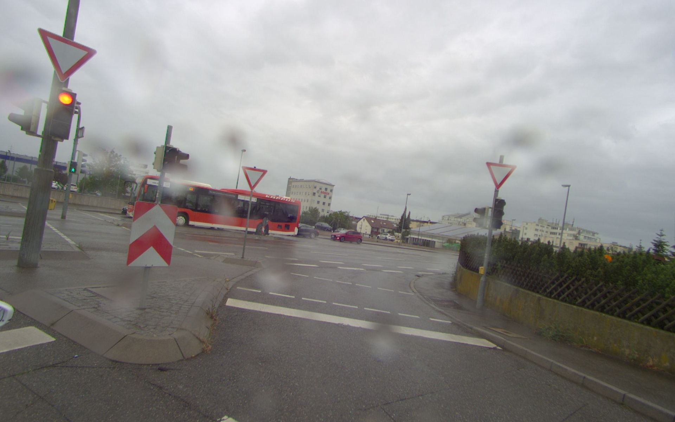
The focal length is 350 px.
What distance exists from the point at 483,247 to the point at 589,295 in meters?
4.46

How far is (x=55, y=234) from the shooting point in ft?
36.5

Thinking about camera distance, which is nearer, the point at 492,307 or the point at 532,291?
the point at 532,291

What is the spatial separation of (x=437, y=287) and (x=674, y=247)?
103 feet

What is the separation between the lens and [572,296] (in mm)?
7383

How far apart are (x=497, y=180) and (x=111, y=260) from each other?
33.5ft

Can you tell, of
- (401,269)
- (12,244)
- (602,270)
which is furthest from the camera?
(401,269)

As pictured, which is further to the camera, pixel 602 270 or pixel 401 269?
pixel 401 269

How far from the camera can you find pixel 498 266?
33.8ft

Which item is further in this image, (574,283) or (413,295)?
(413,295)

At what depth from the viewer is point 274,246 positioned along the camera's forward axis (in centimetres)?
2040

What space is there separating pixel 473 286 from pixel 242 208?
20.6m

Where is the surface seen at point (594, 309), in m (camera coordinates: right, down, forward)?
(5.27, 1.76, 7.16)

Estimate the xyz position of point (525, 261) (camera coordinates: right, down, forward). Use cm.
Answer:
(495, 104, 923)

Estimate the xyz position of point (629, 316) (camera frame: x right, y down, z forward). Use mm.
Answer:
(5303, 1683, 6344)

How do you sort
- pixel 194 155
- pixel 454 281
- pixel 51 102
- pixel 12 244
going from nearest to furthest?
pixel 194 155, pixel 51 102, pixel 12 244, pixel 454 281

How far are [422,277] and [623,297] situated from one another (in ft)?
33.9

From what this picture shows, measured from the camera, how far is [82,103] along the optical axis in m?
6.37

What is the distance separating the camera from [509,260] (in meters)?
10.1

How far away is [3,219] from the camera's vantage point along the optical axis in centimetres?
1318

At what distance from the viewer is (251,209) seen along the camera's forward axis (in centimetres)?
2611

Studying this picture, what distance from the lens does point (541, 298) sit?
25.9 feet

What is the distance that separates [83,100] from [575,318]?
10344 mm
